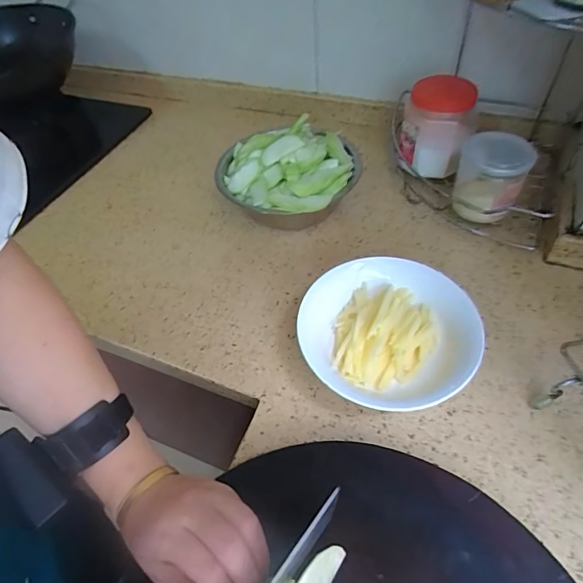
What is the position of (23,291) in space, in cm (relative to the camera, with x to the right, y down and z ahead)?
(-19.1, 0.0, 29.4)

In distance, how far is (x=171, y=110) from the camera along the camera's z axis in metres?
0.888

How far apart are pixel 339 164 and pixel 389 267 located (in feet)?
0.565

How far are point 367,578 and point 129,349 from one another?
13.68 inches

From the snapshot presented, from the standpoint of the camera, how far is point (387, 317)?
1.476 ft

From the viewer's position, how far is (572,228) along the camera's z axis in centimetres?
51.9

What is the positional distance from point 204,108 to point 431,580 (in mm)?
883

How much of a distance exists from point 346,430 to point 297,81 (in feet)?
2.563

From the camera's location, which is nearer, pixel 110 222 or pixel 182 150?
pixel 110 222

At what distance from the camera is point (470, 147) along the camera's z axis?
0.578 meters

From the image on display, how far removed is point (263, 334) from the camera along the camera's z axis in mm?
499

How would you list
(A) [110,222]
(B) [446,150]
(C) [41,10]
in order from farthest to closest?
1. (C) [41,10]
2. (A) [110,222]
3. (B) [446,150]

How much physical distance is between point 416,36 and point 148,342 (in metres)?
0.606

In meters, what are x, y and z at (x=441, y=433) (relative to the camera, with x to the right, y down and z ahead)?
(0.149, 0.141, 0.411)

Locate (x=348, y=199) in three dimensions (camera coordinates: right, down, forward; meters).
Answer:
(0.089, -0.145, 0.648)

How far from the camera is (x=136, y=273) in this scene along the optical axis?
58.4cm

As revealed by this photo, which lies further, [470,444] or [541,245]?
[541,245]

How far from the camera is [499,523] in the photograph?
0.323 m

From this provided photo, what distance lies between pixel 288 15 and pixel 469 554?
82.9 cm

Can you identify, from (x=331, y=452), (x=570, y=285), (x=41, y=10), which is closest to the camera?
(x=331, y=452)

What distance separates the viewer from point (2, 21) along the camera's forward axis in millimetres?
779

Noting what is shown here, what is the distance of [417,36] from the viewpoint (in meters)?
0.641
